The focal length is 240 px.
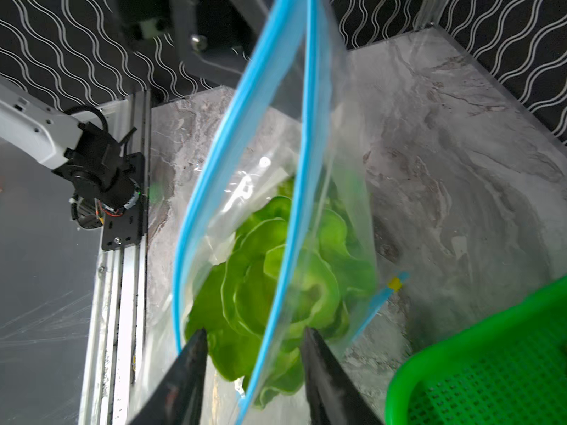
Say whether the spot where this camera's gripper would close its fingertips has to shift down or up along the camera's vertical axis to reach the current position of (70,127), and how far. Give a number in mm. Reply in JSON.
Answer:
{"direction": "up", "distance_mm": 159}

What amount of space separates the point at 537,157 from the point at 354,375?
0.447m

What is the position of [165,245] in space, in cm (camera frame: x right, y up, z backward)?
(-20.9, -5.3, -39.7)

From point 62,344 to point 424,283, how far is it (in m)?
0.543

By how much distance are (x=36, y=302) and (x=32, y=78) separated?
467 mm

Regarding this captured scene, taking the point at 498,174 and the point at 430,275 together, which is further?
the point at 498,174

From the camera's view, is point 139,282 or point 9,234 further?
point 9,234

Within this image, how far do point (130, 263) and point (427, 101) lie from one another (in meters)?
0.628

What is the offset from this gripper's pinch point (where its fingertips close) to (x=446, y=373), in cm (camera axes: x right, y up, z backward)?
(20.2, -13.0, -21.7)

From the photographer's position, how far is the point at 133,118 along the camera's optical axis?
0.528m

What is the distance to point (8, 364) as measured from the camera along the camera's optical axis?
12.50 inches

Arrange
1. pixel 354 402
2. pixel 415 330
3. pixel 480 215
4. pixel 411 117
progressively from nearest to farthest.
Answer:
pixel 354 402, pixel 415 330, pixel 480 215, pixel 411 117

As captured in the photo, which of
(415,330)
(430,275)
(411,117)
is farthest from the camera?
(411,117)

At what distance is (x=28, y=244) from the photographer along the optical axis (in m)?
0.395

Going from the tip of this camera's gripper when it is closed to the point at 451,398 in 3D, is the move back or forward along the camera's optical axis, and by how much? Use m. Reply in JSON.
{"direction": "forward", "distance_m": 0.207}

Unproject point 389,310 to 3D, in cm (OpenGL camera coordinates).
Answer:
(14.2, -12.5, -34.8)

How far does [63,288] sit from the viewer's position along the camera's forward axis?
36.2cm

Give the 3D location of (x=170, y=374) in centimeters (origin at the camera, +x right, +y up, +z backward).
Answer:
(-3.4, -4.5, -6.7)

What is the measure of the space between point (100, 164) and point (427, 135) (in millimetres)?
557

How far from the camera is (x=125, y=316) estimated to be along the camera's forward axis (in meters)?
0.346

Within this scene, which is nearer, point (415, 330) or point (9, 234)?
point (415, 330)

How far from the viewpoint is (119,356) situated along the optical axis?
1.062 feet

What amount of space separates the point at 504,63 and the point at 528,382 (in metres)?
0.532

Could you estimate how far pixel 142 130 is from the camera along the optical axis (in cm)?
51.0

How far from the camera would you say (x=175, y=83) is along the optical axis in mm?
583

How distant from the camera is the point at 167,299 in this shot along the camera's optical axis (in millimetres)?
359

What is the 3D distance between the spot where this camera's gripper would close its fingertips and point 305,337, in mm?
19
